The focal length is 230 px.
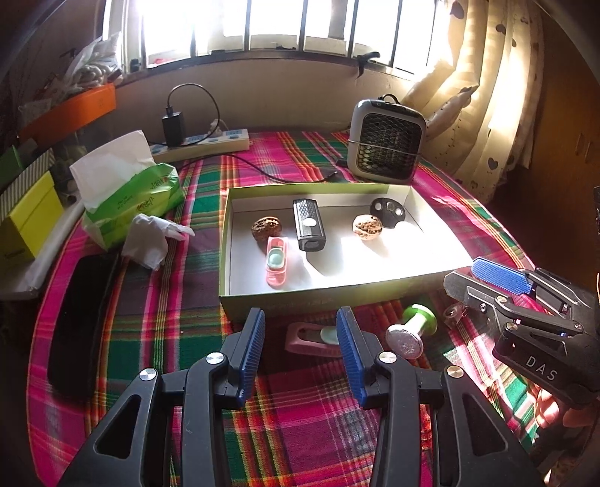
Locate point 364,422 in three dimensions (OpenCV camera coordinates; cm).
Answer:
(4.5, 11.7, 12.5)

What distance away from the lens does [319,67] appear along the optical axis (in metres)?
0.454

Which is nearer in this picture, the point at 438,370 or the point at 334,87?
the point at 438,370

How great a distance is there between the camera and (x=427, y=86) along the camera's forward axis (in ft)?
1.392

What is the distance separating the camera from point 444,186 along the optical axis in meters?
0.386

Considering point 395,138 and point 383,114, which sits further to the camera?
point 395,138

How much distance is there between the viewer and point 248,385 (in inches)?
2.92

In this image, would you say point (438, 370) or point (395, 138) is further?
point (395, 138)

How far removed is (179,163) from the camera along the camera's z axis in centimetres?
37.1

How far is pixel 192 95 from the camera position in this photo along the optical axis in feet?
1.411

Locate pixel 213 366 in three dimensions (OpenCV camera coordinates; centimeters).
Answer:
(-3.1, 4.0, 7.2)

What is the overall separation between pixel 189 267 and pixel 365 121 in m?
0.297

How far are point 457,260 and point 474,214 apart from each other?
0.200m

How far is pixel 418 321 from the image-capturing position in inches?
6.15

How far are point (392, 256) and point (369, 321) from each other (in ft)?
0.280

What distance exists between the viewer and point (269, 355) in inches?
6.25

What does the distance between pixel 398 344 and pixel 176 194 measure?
29.5 centimetres
